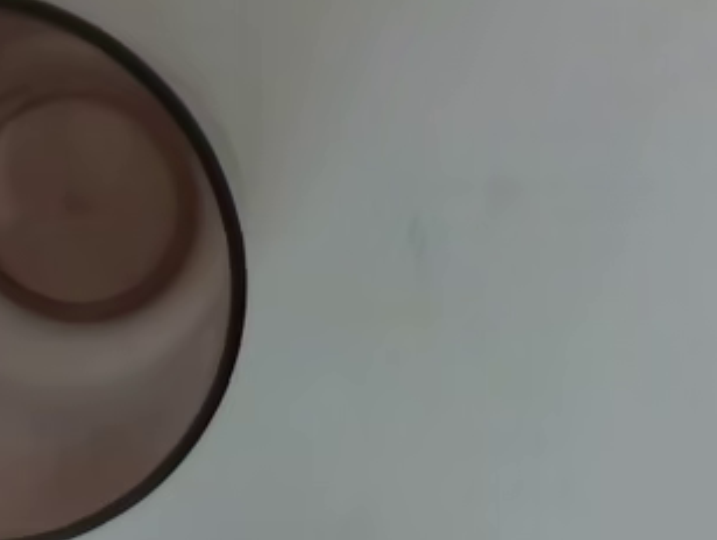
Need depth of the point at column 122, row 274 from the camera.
approximately 27.9 cm
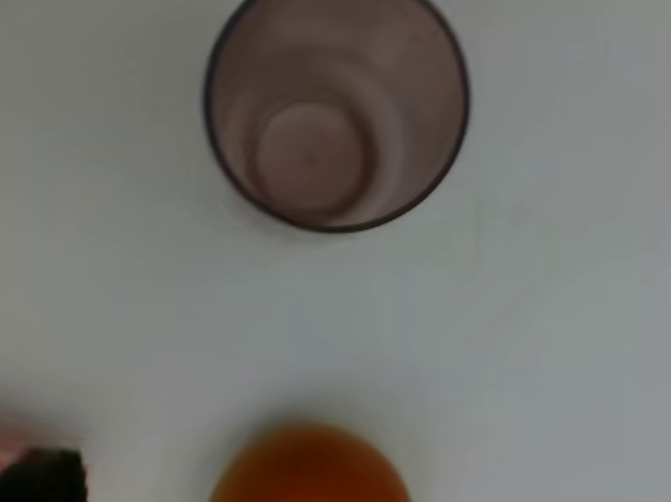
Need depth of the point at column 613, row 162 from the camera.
approximately 36.3 cm
